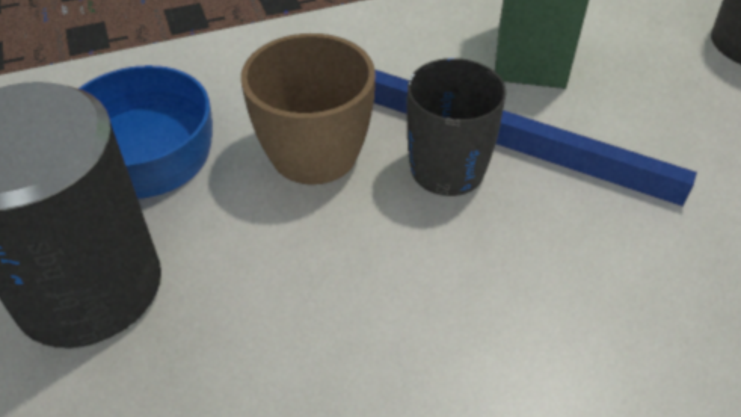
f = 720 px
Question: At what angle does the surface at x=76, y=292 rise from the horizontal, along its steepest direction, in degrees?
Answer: 90

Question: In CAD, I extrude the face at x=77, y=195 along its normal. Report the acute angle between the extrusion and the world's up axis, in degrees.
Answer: 90

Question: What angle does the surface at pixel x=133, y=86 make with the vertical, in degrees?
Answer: 6

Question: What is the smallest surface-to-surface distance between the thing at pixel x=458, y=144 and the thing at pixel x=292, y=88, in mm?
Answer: 18

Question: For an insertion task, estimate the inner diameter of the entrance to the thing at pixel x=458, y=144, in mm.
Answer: 50

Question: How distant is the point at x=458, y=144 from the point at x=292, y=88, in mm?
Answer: 117

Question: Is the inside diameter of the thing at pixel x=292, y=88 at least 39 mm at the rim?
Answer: Yes.

